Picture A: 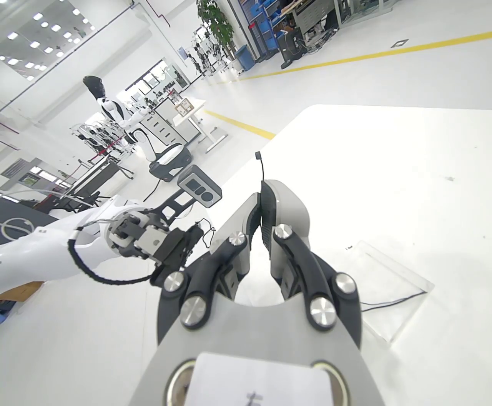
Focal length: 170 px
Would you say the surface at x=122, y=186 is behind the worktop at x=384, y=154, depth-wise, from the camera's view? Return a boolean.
True
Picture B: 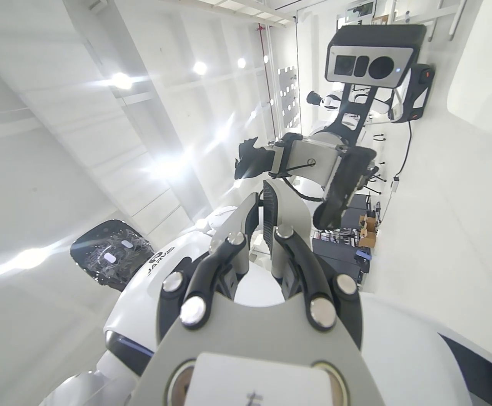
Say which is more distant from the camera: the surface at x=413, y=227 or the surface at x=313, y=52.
The surface at x=313, y=52
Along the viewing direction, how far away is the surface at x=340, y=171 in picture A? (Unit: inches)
16.7 in
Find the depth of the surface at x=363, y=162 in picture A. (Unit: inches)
16.1 in
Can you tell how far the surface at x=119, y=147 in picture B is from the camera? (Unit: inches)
105.4 in
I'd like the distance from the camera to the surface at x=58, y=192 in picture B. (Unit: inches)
92.8 in
